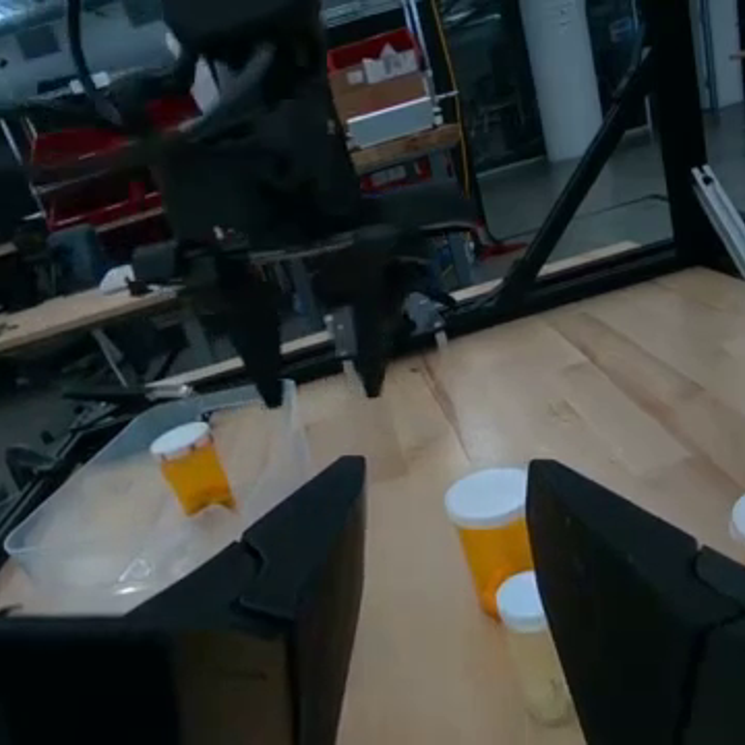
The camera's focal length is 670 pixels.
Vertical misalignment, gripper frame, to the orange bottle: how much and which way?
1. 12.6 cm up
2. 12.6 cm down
2

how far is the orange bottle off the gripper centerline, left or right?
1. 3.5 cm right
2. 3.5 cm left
1

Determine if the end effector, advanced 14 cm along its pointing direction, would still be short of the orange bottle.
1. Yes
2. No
1

